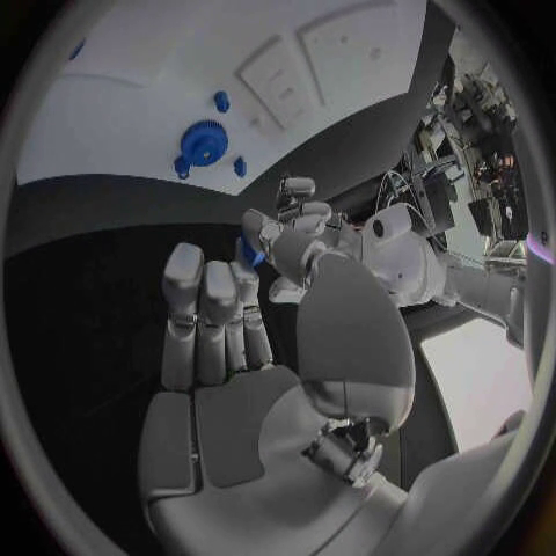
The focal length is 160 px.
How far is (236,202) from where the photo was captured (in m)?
0.377

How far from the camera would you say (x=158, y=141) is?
0.412 ft

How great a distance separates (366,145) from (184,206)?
0.443m

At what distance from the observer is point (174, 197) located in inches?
9.46

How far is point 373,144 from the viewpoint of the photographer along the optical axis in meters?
0.291

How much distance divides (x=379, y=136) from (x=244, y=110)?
0.323 metres

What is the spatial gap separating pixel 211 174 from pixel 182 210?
4.41 inches

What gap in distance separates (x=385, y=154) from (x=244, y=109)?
1.486ft

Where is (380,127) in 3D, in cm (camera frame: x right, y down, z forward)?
(23.2, -26.1, 23.1)

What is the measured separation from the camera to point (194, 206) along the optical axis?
0.305m

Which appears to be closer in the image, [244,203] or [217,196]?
[217,196]

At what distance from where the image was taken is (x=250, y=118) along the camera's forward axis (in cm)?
16.0

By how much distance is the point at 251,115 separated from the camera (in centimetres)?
15.6

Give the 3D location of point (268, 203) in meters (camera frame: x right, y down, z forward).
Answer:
(-0.017, -0.187, 0.469)

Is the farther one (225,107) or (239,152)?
(239,152)

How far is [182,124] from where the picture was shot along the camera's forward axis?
12.5 centimetres

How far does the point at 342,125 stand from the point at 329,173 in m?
0.191

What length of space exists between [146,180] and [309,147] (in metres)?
0.293

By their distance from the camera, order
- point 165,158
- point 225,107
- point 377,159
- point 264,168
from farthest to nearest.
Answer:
point 377,159, point 264,168, point 165,158, point 225,107

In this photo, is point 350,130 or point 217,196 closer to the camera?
point 350,130

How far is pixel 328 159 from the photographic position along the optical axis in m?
0.330

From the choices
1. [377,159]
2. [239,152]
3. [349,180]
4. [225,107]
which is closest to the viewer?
[225,107]

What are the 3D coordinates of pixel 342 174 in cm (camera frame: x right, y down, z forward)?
(22.2, -26.8, 43.4)
